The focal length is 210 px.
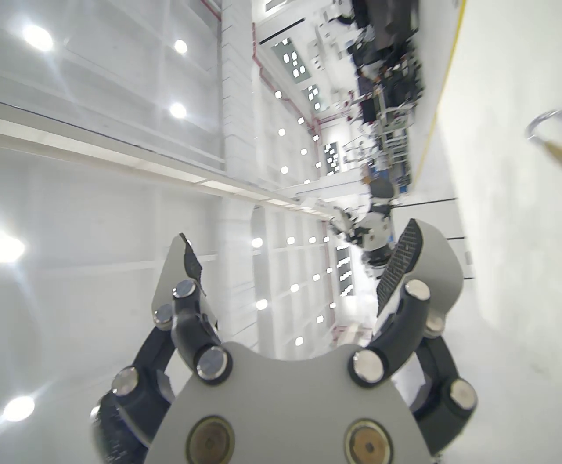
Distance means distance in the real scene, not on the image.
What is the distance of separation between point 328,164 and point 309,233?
111.21 inches

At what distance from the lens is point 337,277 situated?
7288 mm

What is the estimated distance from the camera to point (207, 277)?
4.225 meters

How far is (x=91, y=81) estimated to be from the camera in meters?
3.324

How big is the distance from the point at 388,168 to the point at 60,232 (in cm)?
717.7

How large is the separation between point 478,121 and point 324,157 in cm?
803.2

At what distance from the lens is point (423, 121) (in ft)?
12.513

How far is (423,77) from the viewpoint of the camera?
10.841 feet

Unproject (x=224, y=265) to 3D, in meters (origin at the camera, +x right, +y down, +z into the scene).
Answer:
(-1.098, 0.935, 4.103)

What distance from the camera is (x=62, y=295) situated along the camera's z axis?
105.26 inches

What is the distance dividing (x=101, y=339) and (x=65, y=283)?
1.008 m

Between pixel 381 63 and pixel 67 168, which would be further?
pixel 381 63

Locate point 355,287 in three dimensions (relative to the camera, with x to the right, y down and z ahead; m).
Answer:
(2.527, 2.318, 6.946)

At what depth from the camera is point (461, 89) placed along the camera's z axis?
42.1cm

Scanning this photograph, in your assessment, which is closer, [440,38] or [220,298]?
[440,38]

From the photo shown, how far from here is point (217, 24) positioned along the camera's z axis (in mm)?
5572

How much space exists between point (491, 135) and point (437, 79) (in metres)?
3.359

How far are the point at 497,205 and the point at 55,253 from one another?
437.4 cm

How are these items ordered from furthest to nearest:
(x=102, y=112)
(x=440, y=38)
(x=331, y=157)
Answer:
(x=331, y=157) > (x=102, y=112) > (x=440, y=38)

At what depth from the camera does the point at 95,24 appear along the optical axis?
11.031 ft

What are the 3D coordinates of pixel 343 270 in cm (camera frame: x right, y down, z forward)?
(219.4, 182.3, 719.3)

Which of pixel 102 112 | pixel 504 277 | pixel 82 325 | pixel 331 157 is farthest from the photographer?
pixel 331 157

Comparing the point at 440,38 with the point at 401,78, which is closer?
the point at 440,38
